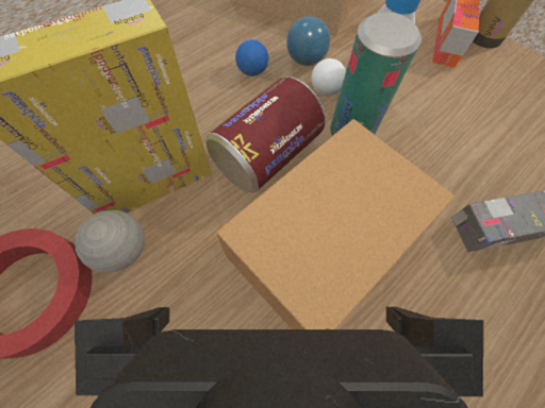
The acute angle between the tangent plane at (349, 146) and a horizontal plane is 0 degrees.
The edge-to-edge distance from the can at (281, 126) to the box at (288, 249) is 0.9 inches.
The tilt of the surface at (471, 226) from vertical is 0 degrees.
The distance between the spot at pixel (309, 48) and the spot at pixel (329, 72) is 1.8 inches.
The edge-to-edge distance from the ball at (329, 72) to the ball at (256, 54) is 2.3 inches.
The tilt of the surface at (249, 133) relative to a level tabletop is 10 degrees.
